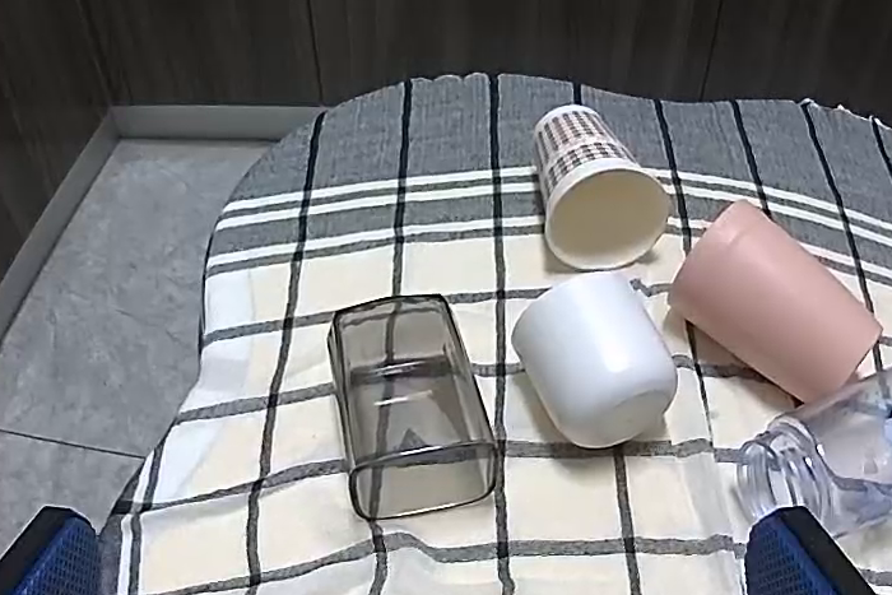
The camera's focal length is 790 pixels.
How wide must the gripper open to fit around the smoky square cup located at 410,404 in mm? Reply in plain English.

Roughly 72mm.

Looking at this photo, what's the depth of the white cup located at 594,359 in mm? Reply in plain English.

That's 346mm.

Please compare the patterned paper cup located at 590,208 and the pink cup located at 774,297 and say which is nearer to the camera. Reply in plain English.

Pretty sure it's the pink cup.

